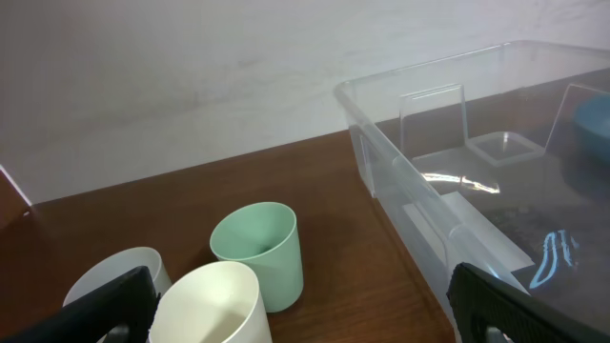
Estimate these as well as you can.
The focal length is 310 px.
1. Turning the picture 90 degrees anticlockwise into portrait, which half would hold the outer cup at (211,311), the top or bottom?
bottom
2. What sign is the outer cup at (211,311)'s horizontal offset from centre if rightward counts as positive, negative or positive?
negative
